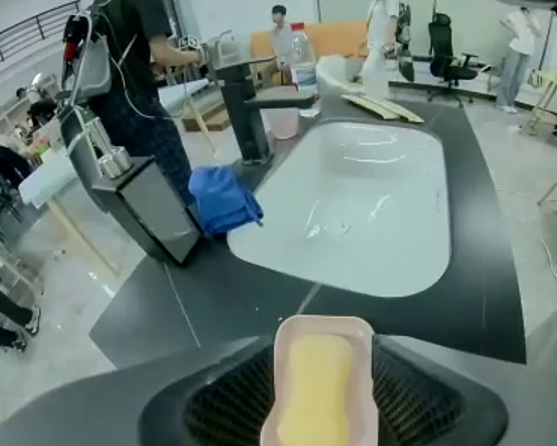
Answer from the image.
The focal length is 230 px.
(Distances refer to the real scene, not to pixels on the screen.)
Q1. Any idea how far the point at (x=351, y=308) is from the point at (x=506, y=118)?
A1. 394.2 centimetres

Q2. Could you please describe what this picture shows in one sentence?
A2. A gripper holds a pale pink dish with a yellow sponge-like block in it, in front of a white sink set in a dark countertop, with a blue cloth, a black faucet and several people in the room behind.

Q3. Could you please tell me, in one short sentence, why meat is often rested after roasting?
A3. Resting helps the meat keep more of its juices when it is sliced.

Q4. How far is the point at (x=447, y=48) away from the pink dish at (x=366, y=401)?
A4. 413.4 centimetres

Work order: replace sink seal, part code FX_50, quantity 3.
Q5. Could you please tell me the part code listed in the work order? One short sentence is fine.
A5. The part code is FX_50.

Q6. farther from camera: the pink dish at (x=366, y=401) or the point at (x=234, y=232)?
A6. the point at (x=234, y=232)

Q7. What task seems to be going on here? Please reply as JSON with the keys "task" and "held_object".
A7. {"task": "moving or placing a dish near a sink", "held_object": "pale pink dish with a yellow sponge-like block"}

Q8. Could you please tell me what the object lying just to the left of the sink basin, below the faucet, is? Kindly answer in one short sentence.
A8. It is a crumpled blue cloth.

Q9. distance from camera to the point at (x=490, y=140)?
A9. 177.2 centimetres

